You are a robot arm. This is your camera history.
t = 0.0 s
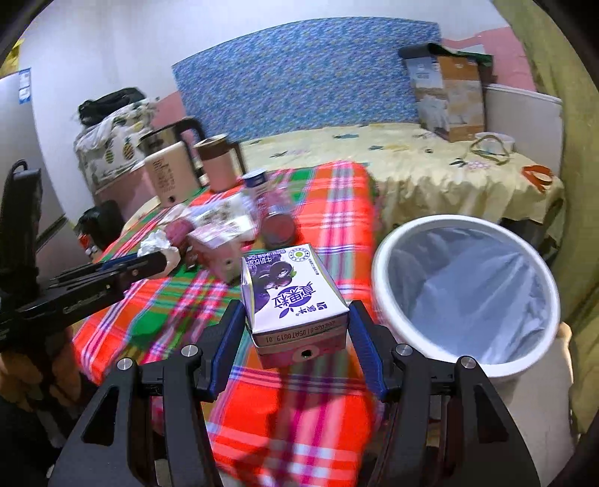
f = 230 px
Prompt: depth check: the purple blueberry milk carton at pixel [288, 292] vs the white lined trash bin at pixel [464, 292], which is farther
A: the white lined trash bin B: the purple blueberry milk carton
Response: A

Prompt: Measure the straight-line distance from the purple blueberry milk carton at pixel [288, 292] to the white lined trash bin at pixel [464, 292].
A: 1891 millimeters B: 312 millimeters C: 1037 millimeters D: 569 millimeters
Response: B

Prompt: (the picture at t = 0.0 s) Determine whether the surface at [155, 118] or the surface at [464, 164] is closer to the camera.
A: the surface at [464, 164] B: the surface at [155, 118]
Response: A

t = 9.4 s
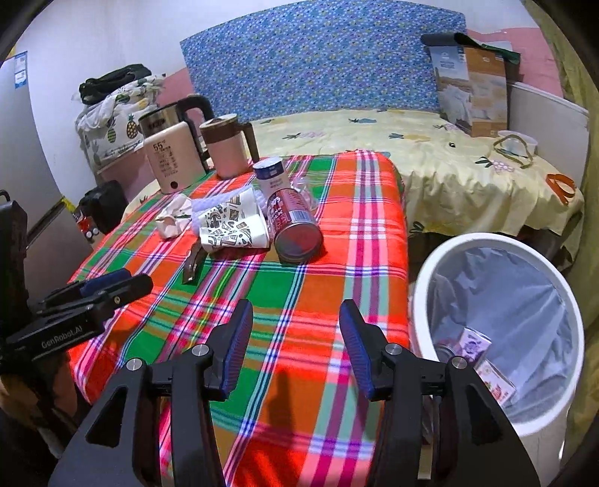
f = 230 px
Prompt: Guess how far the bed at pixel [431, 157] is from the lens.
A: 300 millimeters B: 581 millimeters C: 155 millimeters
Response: B

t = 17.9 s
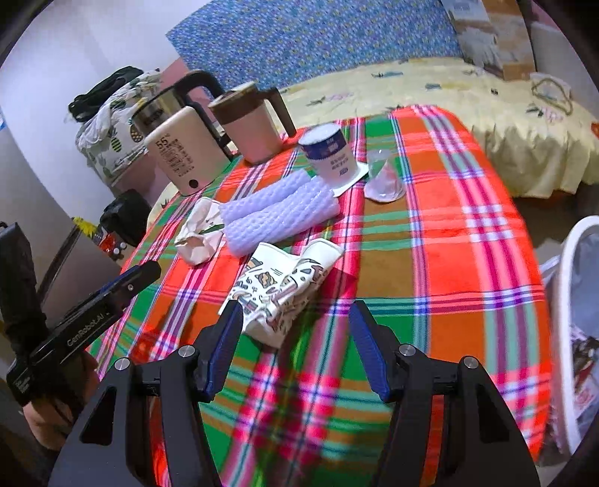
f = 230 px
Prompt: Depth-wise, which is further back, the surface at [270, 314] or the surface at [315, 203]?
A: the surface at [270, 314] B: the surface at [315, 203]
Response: B

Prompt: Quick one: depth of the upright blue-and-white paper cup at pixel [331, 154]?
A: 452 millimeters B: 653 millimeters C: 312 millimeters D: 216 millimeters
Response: D

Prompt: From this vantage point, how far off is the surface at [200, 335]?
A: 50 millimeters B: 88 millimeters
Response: B

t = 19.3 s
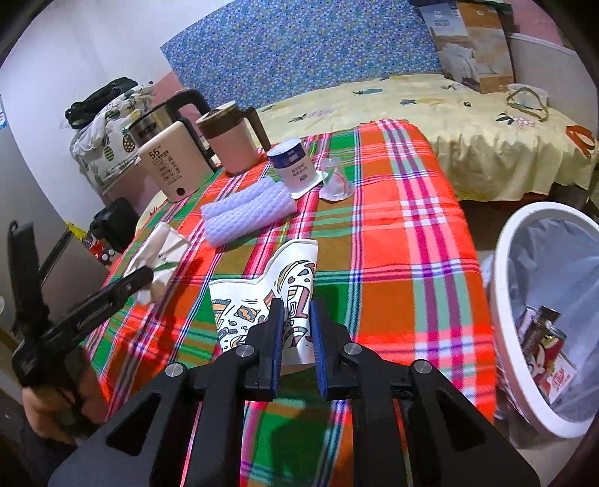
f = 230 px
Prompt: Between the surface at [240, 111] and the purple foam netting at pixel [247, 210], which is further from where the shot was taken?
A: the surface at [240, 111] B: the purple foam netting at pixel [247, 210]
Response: A

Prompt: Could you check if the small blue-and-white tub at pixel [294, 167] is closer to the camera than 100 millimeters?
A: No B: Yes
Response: A

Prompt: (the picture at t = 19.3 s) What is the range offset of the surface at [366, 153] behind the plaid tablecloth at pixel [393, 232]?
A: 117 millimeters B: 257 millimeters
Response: A

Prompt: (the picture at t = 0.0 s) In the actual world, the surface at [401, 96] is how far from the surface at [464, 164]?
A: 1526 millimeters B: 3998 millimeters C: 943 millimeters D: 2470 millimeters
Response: C

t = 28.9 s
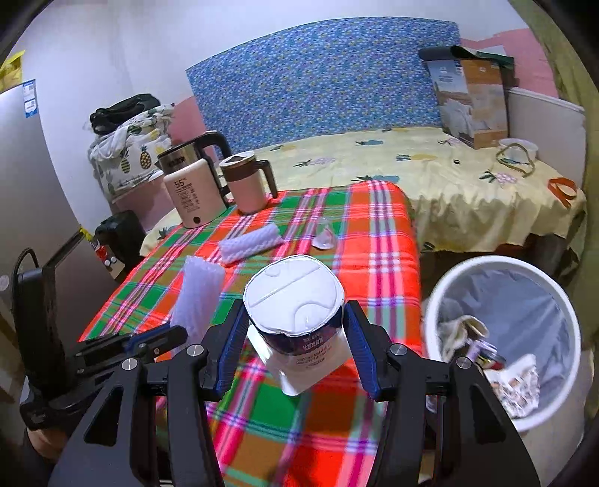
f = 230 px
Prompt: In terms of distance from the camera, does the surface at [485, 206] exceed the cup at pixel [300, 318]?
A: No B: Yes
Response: B

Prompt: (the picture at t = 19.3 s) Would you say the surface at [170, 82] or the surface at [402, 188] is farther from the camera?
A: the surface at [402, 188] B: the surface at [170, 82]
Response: B

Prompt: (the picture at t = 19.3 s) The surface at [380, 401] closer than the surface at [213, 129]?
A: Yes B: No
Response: A

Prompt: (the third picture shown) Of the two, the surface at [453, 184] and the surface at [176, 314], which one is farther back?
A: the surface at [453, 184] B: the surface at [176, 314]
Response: B

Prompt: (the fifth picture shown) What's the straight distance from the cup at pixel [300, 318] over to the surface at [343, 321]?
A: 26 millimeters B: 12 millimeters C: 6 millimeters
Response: A

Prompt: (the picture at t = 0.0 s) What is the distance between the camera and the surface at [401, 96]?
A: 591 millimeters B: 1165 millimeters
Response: B

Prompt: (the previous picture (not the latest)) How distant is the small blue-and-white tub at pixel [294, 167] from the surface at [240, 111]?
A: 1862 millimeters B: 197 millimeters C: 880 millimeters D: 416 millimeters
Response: B

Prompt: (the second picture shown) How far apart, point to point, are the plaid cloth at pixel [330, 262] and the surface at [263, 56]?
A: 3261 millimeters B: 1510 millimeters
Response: B

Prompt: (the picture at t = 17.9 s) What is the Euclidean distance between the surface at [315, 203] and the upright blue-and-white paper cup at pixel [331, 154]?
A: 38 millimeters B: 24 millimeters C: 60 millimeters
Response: C

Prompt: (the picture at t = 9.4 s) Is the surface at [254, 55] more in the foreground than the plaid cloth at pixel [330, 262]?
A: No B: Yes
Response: A

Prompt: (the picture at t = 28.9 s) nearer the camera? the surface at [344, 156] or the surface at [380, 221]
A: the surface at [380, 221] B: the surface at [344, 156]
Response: A

